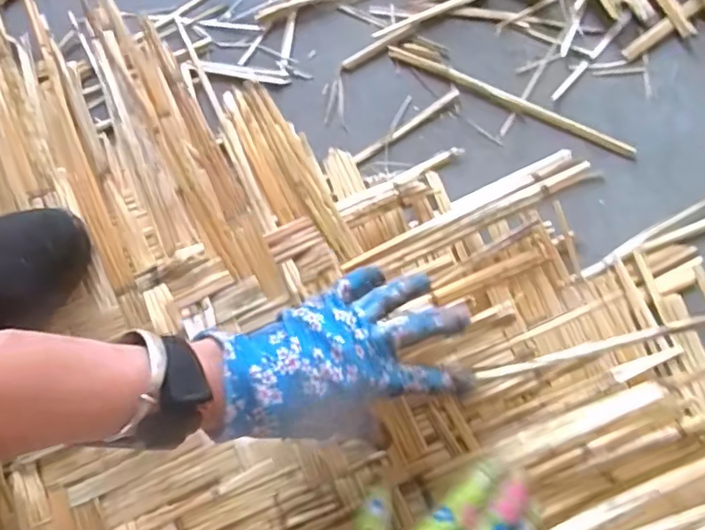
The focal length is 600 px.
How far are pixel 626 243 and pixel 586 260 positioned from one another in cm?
3.5

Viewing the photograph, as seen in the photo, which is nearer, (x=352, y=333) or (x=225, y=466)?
(x=352, y=333)

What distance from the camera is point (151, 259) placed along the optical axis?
490mm

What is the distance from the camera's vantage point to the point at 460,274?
470 mm

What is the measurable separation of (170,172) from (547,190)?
305mm

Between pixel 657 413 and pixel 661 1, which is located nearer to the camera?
pixel 657 413

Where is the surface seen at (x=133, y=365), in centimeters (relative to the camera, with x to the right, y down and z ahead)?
(-11.5, 5.3, 31.6)

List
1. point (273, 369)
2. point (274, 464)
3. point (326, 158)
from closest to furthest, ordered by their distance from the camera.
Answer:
point (273, 369) < point (274, 464) < point (326, 158)

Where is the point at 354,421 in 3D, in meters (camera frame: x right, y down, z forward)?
(0.002, 0.118, 0.453)

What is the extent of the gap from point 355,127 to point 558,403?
0.906 ft

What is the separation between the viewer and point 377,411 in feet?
1.490

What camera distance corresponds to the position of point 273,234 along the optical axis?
477 mm

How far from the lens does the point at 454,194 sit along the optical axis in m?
0.505

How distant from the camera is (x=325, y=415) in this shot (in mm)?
373

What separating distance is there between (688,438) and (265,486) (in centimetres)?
31.7

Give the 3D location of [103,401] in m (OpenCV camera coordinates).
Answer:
(-0.124, 0.068, 0.301)

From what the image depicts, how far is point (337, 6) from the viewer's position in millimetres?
541

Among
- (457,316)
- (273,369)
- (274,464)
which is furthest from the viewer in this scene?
(274,464)

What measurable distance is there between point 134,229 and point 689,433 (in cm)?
46.2

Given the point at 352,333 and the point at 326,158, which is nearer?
the point at 352,333

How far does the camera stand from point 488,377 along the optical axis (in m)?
0.435

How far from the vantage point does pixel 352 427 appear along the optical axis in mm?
452

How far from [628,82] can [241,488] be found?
1.517 feet
